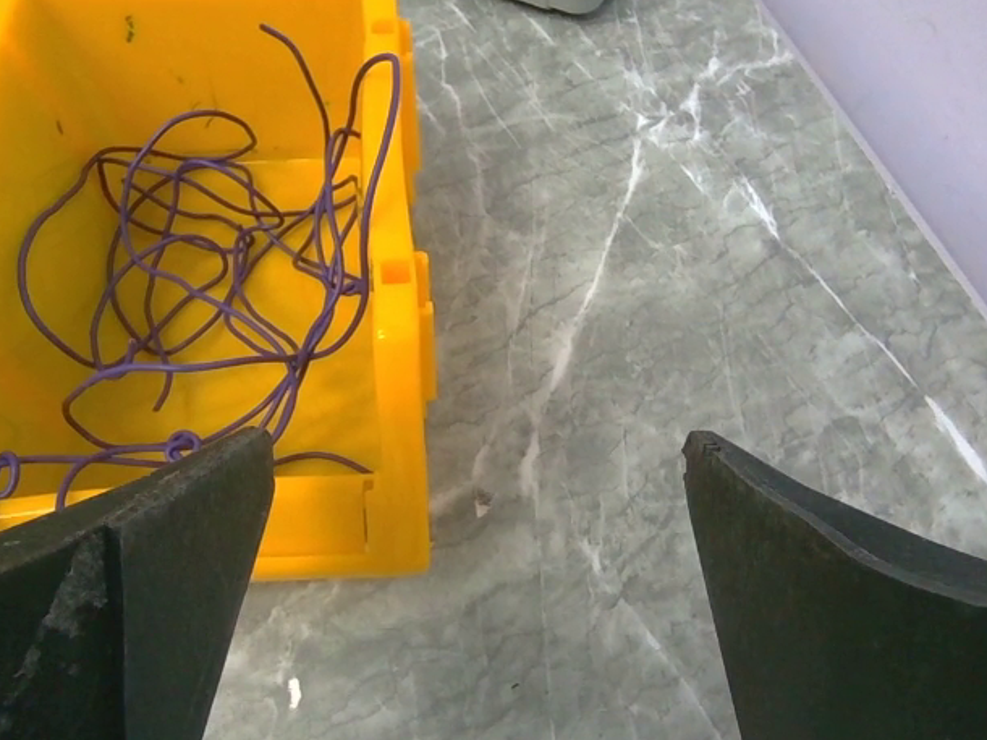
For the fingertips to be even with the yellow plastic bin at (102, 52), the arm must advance 14 cm.
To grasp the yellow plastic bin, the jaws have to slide left.
